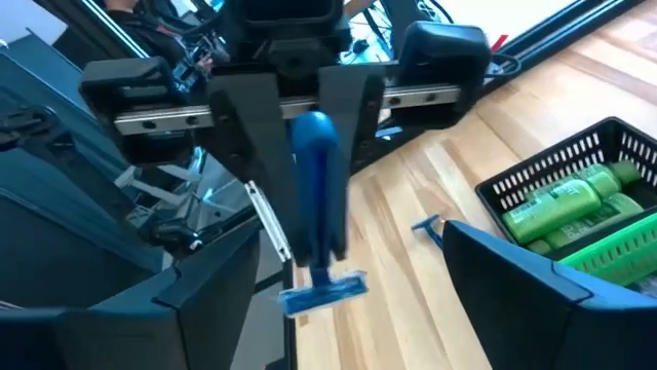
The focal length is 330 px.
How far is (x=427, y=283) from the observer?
0.405m

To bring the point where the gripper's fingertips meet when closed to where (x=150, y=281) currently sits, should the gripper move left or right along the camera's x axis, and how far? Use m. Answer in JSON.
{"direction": "left", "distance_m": 0.046}

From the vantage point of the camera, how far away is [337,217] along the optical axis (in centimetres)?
12.5

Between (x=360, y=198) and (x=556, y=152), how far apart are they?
0.290 metres

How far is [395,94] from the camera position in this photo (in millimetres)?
173

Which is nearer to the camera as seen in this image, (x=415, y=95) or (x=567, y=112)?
(x=415, y=95)

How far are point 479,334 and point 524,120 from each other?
47.5cm

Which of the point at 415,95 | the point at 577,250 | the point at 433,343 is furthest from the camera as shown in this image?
the point at 433,343

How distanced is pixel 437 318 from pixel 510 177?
179 mm

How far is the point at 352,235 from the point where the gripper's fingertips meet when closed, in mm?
424

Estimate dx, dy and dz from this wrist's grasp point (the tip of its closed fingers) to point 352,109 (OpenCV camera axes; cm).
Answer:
(0.1, -5.1, 3.9)

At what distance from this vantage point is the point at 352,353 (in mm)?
402

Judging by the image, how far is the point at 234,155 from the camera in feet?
0.551

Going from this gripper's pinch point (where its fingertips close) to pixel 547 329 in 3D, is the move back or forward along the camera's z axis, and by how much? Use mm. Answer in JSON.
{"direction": "back", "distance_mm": 44}

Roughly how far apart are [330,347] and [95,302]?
229.2 cm

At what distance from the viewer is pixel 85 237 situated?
7.470ft

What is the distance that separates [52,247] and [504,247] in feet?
8.748

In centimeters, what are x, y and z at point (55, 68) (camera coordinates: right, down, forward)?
(-239.7, -102.1, 293.2)

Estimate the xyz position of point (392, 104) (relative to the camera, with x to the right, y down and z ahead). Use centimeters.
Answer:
(3.5, -4.2, 17.8)

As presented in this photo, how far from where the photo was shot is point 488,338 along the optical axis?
8.4cm

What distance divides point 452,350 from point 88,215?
2.756 metres

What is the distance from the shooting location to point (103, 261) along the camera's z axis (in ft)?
7.527

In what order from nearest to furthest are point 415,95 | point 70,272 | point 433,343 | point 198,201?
point 415,95 < point 433,343 < point 70,272 < point 198,201

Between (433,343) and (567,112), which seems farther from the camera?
(567,112)

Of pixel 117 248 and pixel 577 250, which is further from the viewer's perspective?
pixel 117 248

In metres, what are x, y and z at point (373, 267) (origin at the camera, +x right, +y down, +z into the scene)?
(0.064, 0.116, 0.465)

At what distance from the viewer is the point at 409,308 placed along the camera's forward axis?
1.301 ft
